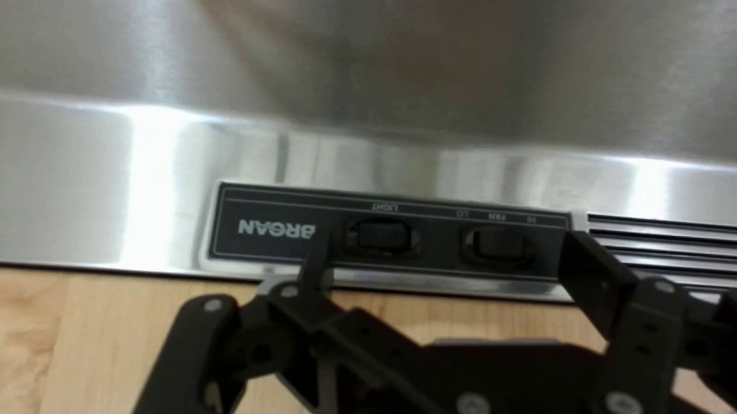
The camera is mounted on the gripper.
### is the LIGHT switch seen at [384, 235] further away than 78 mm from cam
yes

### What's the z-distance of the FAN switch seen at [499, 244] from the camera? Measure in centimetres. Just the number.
16.8

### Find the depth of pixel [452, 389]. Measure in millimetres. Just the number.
72

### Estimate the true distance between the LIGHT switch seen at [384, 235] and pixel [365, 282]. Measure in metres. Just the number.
0.020

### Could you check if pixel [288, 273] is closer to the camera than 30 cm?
yes

